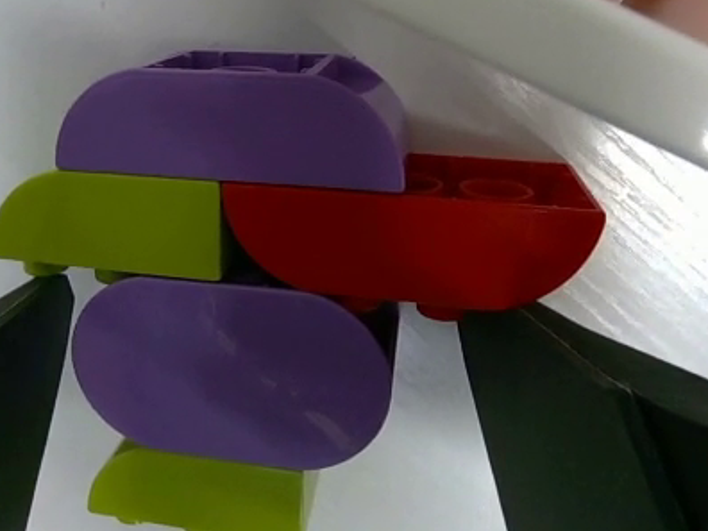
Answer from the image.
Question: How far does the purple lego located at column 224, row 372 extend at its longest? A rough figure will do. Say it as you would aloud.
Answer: Six centimetres.

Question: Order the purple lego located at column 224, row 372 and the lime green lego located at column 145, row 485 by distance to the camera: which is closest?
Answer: The purple lego.

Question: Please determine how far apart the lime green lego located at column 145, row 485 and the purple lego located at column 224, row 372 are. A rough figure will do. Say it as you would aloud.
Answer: Four centimetres.

